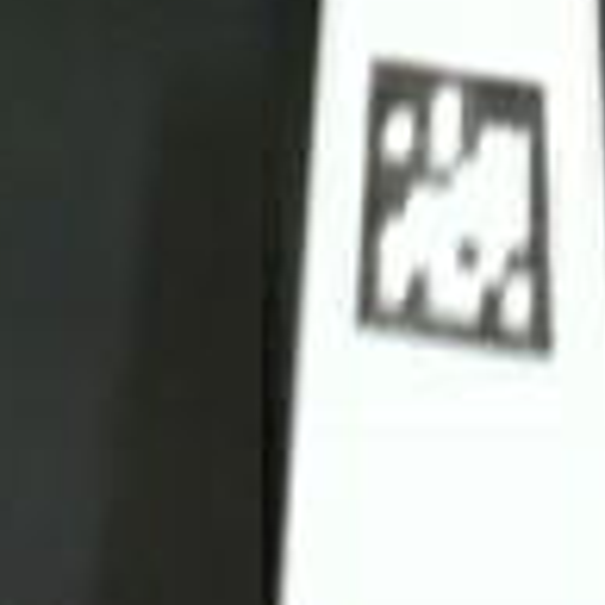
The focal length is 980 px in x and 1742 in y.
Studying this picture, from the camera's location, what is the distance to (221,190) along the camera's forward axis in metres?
0.139

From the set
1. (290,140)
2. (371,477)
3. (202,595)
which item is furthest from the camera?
(290,140)

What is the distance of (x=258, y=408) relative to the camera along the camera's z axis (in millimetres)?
128

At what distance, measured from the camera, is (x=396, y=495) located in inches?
3.57

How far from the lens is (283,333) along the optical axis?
0.432ft

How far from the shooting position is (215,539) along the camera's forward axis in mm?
123

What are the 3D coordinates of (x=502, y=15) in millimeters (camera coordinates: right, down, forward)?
(22, -18, 108)

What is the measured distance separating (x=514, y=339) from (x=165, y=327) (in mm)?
53

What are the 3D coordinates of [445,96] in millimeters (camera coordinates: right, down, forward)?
(15, -12, 105)

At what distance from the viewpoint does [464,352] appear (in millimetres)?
96

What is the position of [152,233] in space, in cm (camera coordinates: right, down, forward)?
(-2.0, -0.5, 13.6)

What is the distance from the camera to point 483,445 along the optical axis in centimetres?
9.2

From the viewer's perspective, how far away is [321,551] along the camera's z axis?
3.50 inches

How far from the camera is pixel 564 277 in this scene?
0.098 m

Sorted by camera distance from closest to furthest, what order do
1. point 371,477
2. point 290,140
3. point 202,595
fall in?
point 371,477
point 202,595
point 290,140

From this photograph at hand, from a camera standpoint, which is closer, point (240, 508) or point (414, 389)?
point (414, 389)

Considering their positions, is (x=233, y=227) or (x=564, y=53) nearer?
(x=564, y=53)

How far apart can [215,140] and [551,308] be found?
0.059 m

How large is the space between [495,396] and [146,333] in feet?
0.178

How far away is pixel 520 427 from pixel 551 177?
0.018 metres

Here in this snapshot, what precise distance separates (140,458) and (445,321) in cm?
4.6

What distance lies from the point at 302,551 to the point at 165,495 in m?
0.039
